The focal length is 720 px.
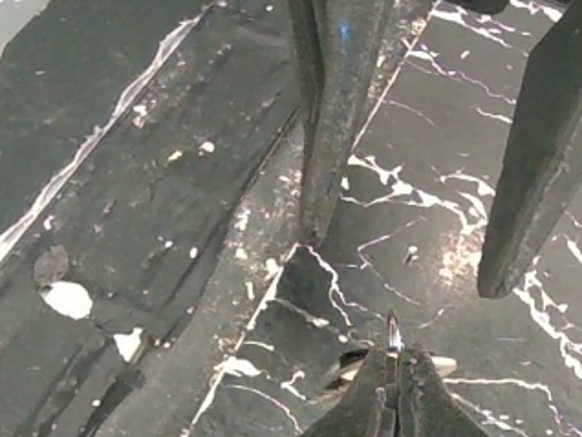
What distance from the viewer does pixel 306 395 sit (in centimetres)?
29.2

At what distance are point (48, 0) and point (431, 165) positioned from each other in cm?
19.2

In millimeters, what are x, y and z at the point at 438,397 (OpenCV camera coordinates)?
(23, 28, 110)

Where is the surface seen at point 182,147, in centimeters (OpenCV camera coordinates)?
(-4.8, -3.2, 33.7)

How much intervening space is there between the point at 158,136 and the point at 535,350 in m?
0.20

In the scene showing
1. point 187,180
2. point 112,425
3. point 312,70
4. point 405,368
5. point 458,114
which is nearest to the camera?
point 405,368

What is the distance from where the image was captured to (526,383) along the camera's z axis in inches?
12.20

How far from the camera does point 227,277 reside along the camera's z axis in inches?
12.42

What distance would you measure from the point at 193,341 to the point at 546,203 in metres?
0.18

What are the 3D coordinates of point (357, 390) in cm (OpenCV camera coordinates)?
(1.1, 2.8, 11.4)

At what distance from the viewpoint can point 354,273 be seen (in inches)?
12.59

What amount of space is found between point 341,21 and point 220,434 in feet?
0.62

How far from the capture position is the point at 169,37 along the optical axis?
0.36 m

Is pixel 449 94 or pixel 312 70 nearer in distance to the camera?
pixel 312 70

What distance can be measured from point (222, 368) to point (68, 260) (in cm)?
7.6

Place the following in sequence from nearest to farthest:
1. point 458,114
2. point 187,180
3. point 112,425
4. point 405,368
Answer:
point 405,368, point 112,425, point 187,180, point 458,114

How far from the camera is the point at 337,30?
143 mm

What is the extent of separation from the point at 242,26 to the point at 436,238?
0.14 metres

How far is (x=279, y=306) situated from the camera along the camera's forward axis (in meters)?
0.31

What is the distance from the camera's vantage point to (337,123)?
150 mm

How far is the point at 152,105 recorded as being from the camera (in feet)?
1.13

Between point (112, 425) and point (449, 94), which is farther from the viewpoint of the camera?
point (449, 94)
